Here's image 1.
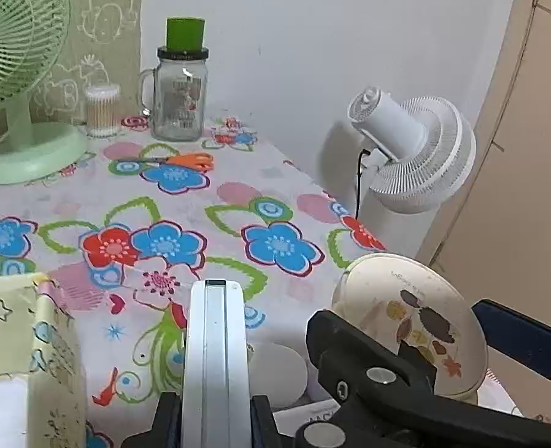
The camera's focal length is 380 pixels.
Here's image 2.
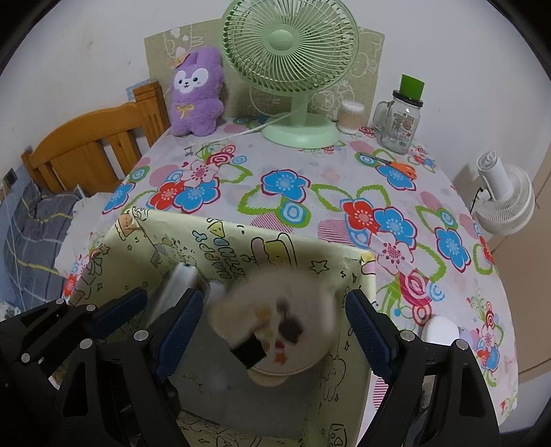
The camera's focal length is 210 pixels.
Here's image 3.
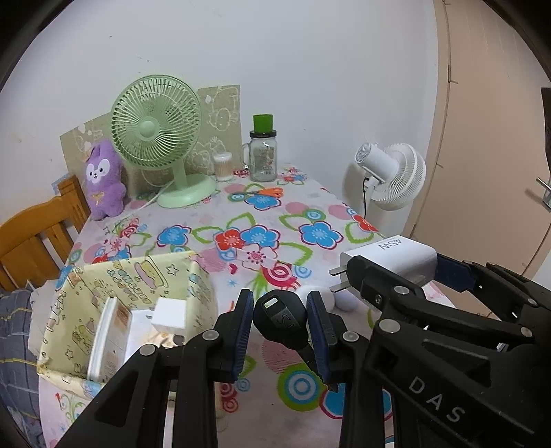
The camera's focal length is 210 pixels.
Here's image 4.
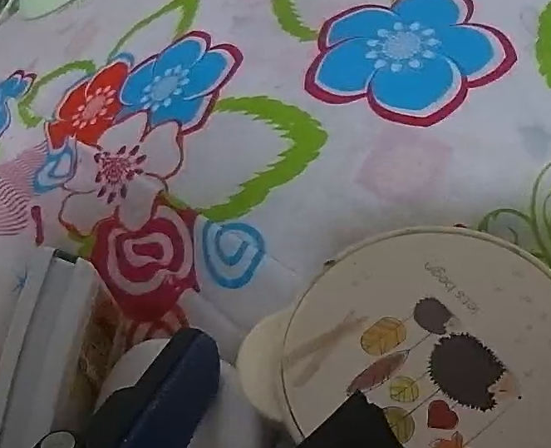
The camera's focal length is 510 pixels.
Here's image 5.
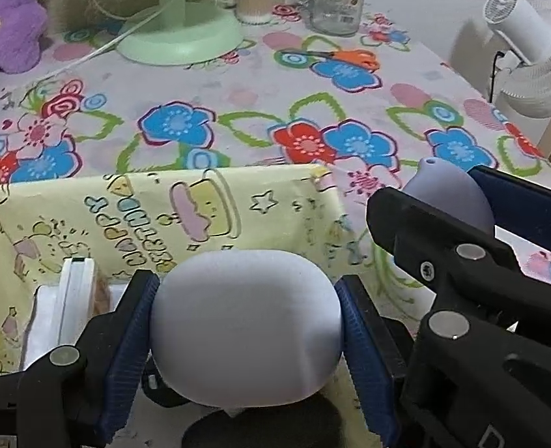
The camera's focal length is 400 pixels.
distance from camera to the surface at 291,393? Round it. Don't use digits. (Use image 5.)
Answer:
Ten centimetres
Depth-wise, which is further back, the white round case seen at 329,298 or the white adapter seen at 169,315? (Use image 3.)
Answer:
The white round case
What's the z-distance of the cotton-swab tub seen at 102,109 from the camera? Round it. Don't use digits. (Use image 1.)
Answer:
Fifty-one centimetres
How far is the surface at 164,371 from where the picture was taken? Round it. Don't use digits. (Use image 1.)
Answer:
Twenty-four centimetres
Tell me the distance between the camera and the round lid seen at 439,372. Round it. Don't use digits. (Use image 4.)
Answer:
Ten centimetres
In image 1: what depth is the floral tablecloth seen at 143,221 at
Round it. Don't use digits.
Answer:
Thirty-eight centimetres
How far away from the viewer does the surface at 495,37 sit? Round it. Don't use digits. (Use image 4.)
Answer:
Seventeen centimetres
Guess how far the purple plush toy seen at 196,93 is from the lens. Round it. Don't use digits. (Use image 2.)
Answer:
Thirty-six centimetres
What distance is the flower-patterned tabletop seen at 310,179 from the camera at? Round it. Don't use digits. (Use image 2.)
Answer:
Thirty-three centimetres
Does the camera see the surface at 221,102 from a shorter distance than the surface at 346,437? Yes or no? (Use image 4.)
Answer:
No
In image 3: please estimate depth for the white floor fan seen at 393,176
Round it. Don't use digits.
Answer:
Sixty-nine centimetres
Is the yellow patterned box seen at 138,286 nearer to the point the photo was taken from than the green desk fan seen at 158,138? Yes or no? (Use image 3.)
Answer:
Yes
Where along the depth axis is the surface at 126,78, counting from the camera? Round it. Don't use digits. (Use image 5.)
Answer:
Forty-two centimetres
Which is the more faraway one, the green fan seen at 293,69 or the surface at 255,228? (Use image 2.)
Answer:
The green fan seen at 293,69
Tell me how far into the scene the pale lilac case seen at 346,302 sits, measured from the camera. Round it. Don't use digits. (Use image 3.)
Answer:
Twenty-seven centimetres
